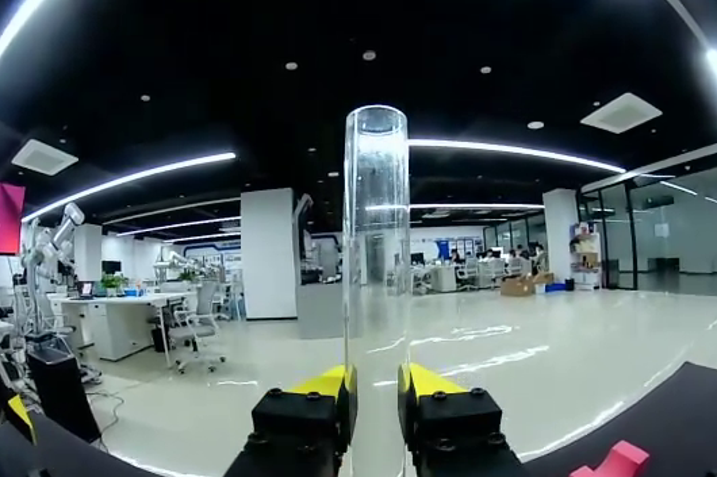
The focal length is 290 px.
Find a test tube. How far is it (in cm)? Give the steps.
Location: (378, 279)
Endpoints: (345, 339), (407, 339)
Size in the image = 407 − 345 = 62 px
True size ≈ 2.3 cm
Distance = focal length × true size ÷ size in the image = 290 × 2.3 ÷ 62 = 10.8 cm
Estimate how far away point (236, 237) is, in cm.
544.6
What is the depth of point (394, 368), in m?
0.10
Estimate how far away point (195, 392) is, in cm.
179.8
